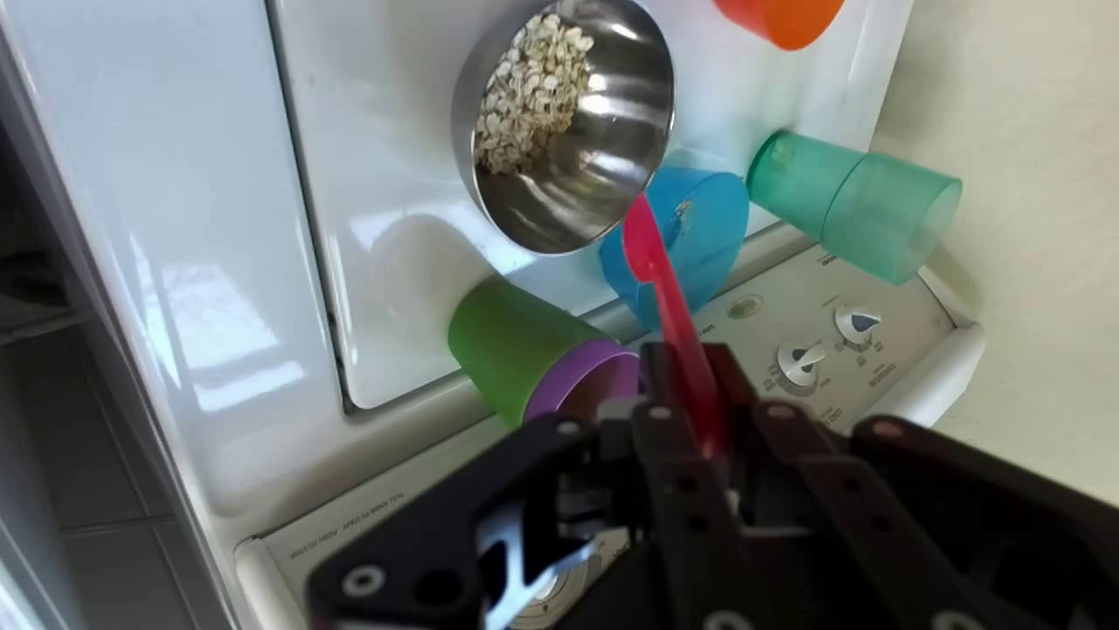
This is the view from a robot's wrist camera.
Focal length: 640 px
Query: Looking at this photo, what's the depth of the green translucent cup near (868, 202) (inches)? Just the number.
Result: 18.1
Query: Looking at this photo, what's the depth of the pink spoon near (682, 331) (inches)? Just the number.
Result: 6.6
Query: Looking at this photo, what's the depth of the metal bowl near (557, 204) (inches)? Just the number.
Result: 13.6
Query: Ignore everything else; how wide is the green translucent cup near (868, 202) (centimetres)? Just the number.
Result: 7.7
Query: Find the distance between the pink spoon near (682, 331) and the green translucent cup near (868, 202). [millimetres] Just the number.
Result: 358
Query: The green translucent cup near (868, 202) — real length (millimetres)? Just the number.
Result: 150
